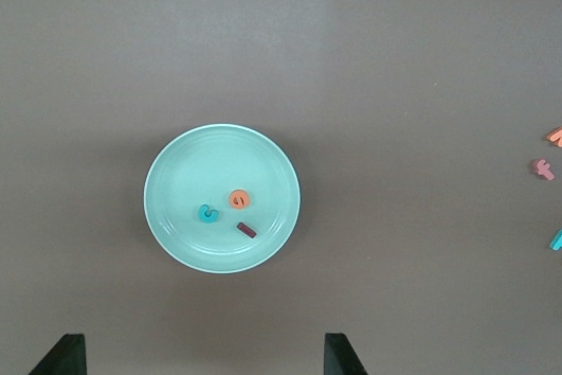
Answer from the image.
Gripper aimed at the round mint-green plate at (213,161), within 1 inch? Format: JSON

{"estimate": false}

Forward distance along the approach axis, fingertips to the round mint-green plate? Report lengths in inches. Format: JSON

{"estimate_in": 14.6}

